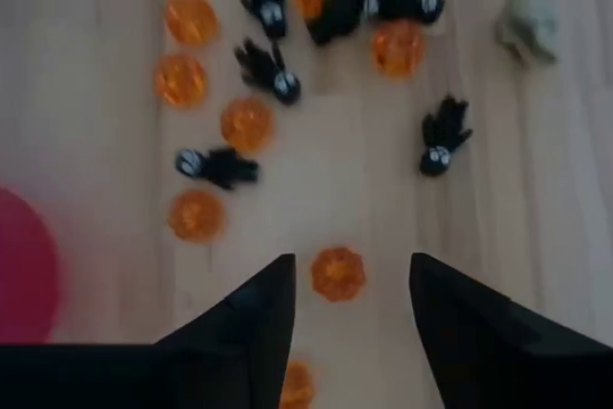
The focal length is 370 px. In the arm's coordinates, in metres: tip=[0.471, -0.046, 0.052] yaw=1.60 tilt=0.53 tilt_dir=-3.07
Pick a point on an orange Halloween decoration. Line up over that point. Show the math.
Orange Halloween decoration: at (338, 273)
Going straight down, the gripper lands at: (343, 269)
Error right in the image ~ -0.002 m
Error up in the image ~ -0.002 m
Image right, in the arm's axes = (cos(yaw), sin(yaw)) = (cos(1.60), sin(1.60)) = (-0.029, 1.000)
Image up, in the arm's axes = (-sin(yaw), cos(yaw)) = (-1.000, -0.029)
Move = error right * image right + error up * image up = -0.002 * (-0.029, 1.000) + (-0.002) * (-1.000, -0.029) = (0.002, -0.002) m
New position = tip + move = (0.471, -0.046) + (0.002, -0.002) = (0.473, -0.048) m
Distance to move = sqrt(0.002**2 + (-0.002)**2) = 0.003 m
Lined up before moving (within 0.02 m)? 0.003 < 0.02, so yes
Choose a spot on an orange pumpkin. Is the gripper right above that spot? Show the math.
Orange pumpkin: at (399, 46)
Going straight down, the gripper lands at: (343, 269)
Error right in the image ~ 0.026 m
Error up in the image ~ 0.099 m
Image right, in the arm's axes = (cos(yaw), sin(yaw)) = (cos(1.60), sin(1.60)) = (-0.029, 1.000)
Image up, in the arm's axes = (-sin(yaw), cos(yaw)) = (-1.000, -0.029)
Move = error right * image right + error up * image up = 0.026 * (-0.029, 1.000) + 0.099 * (-1.000, -0.029) = (-0.100, 0.023) m
New position = tip + move = (0.471, -0.046) + (-0.100, 0.023) = (0.371, -0.023) m
Distance to move = sqrt((-0.100)**2 + 0.023**2) = 0.103 m
Lined up (within 0.02 m)? 0.103 >= 0.02, so no
